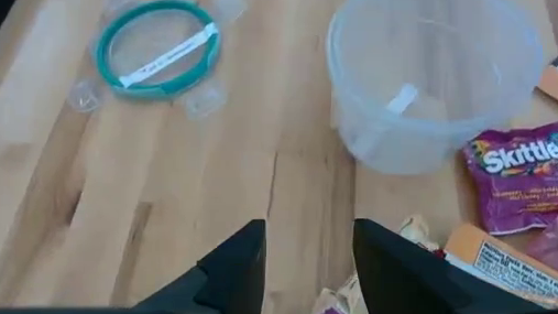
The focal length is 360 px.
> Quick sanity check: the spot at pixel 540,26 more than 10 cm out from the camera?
yes
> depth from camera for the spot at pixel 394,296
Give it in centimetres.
7.7 cm
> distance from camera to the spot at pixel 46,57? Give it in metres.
0.325 m
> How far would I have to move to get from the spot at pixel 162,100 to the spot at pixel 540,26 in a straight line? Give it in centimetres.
32.6 cm
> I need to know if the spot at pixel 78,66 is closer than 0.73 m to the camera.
yes
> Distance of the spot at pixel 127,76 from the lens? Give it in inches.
12.0 in
